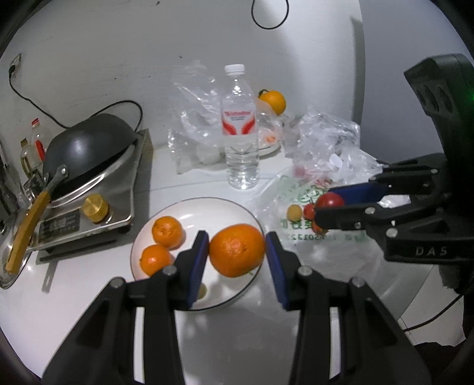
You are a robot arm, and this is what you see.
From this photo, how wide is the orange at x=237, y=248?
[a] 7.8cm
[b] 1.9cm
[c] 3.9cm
[c]
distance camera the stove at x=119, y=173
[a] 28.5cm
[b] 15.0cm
[a]
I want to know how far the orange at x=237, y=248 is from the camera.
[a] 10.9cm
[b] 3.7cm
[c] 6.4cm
[a]
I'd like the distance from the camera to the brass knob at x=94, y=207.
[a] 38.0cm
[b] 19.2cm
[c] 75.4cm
[b]
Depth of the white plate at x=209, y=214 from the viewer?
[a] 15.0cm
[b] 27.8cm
[b]
